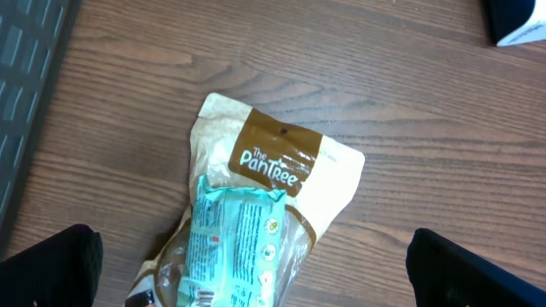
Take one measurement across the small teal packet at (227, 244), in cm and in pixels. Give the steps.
Physical span ≈ 7.0 cm
Opposite edges: (189, 240), (279, 251)
Apparent span = √((279 − 189)² + (251 − 240)²) = 91 px
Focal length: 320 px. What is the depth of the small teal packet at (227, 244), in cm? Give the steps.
Depth = focal length × physical span / apparent span = 320 × 7.0 / 91 = 24.6 cm
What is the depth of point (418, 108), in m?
0.322
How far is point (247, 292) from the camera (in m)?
0.243
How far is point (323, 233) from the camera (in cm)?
28.9
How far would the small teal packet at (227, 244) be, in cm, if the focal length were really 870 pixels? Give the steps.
Depth = focal length × physical span / apparent span = 870 × 7.0 / 91 = 66.9 cm
